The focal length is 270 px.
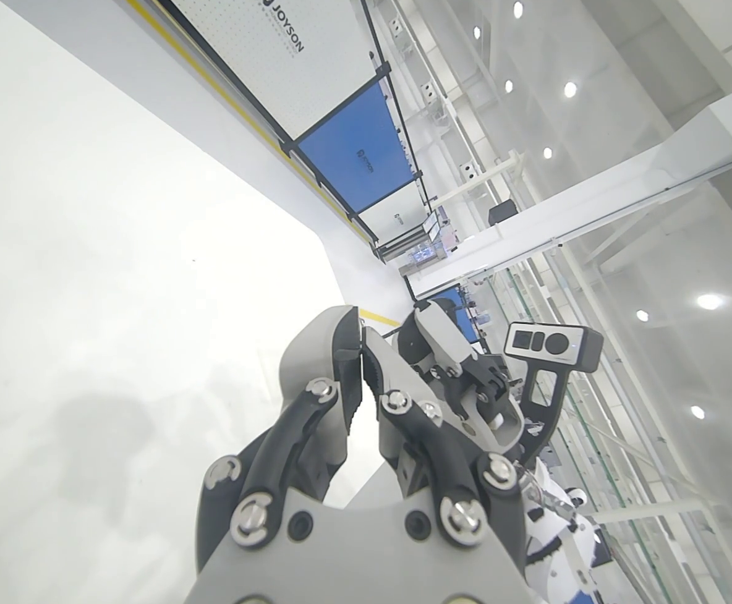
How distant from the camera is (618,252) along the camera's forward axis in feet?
10.772

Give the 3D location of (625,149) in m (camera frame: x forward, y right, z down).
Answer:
(2.915, 2.566, -1.511)

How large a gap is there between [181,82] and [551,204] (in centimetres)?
295.4

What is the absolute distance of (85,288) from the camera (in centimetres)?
20.8

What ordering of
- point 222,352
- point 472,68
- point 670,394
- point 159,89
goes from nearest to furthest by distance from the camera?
point 222,352
point 159,89
point 670,394
point 472,68

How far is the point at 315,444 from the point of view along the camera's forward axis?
3.25 inches

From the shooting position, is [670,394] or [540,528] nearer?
[540,528]

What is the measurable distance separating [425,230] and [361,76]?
1421mm

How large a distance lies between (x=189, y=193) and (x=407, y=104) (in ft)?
14.590

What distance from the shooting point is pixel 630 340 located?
11.024 ft

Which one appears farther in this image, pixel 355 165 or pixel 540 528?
pixel 355 165

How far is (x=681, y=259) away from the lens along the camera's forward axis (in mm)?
2773

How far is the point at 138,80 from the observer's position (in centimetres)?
96.0

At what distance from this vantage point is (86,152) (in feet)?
0.811

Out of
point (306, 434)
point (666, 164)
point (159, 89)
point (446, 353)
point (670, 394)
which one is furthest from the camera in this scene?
point (670, 394)

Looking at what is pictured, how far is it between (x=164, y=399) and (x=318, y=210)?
72.78 inches

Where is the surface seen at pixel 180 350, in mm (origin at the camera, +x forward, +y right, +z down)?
(260, -183, 48)

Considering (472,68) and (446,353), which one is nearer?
(446,353)

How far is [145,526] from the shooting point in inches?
7.35

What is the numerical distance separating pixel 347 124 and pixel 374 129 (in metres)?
0.184

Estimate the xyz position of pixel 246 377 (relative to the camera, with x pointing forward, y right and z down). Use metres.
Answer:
(0.324, -0.145, 0.093)

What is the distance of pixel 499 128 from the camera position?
3860 millimetres

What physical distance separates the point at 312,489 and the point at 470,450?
0.046m
